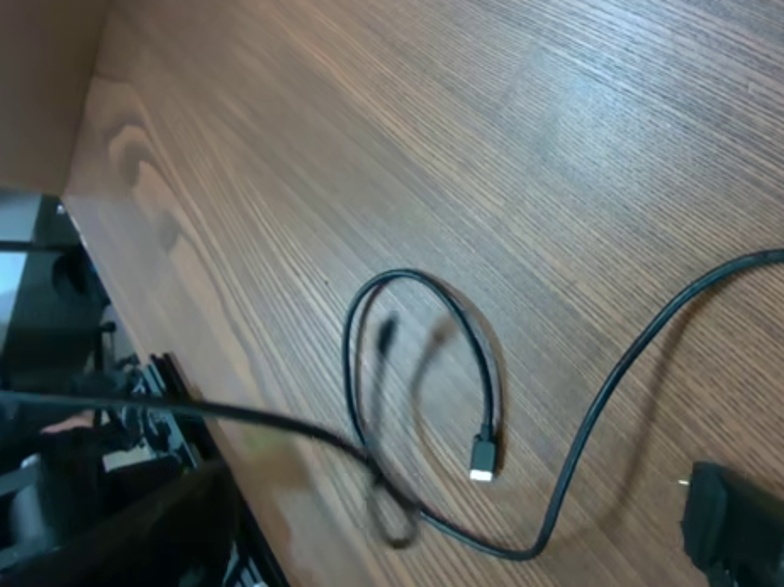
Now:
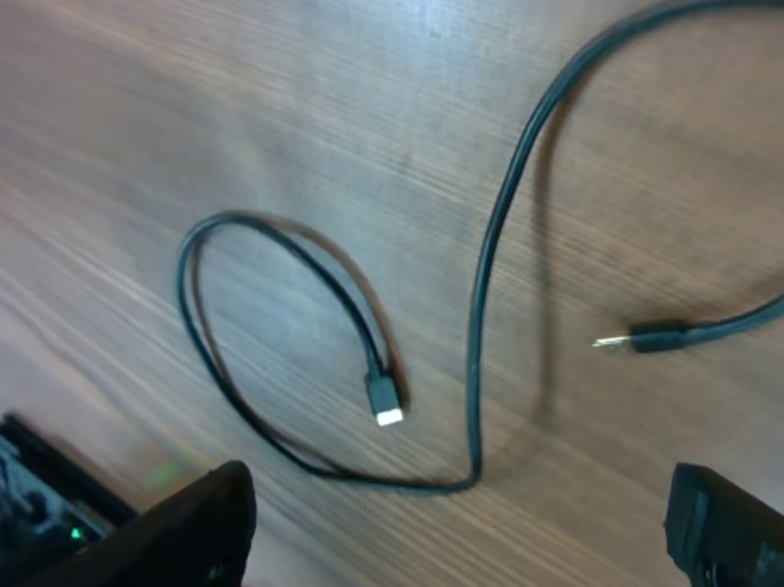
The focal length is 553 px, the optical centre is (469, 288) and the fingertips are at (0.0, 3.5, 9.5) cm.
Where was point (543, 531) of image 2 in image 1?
out of view
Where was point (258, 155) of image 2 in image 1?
[457, 239]
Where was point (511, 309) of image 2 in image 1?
[614, 428]
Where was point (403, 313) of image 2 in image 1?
[523, 397]
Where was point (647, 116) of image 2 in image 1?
[773, 322]
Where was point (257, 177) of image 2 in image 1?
[449, 254]
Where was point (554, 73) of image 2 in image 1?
[709, 267]
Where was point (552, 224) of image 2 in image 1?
[670, 375]
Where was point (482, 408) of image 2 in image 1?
[564, 499]
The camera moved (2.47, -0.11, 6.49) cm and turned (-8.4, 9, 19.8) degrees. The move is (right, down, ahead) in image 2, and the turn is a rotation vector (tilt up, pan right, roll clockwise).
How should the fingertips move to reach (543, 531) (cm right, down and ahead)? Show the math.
In image 1: out of view, so can't triangulate
Depth ≈ 26.6 cm
Right of the camera = (x − centre x) × depth ÷ focal length = (543 − 469) × 26.6 ÷ 553 = 3.6 cm
Down from the camera = (y − centre y) × depth ÷ focal length = (531 − 288) × 26.6 ÷ 553 = 11.7 cm
From the fingertips = (right, down, depth) − fingertips = (3.6, 11.7, 26.6) − (0.0, 3.5, 9.5) = (3.6, 8.2, 17.1) cm
Would closing now pinch that exact spot? no
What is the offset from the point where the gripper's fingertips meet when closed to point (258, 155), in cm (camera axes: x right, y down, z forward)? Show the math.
In image 1: (457, 239)
Lens distortion: small
Without the rotation = (457, 239) rotated by (8.4, -9, -19.8) degrees = (338, 178)
Shift in x = 338 − 258 = 80 px
Pixels from centre = 338 − 469 = -131 px
Depth = (focal length × move right − pixels from centre × move ahead) ÷ shift = (553 × 2.47 − (-131) × 6.49) ÷ 80 = (1365.91 − (-850.19)) ÷ 80 = 2216.1 ÷ 80 = 27.7 cm
Right of the camera = (x − centre x) × depth ÷ focal length = (258 − 469) × 27.7 ÷ 553 = -10.6 cm
Down from the camera = (y − centre y) × depth ÷ focal length = (155 − 288) × 27.7 ÷ 553 = -6.7 cm
From the fingertips = (right, down, depth) − fingertips = (-10.6, -6.7, 27.7) − (0.0, 3.5, 9.5) = (-10.6, -10.2, 18.2) cm
Would closing now pinch that exact spot? no
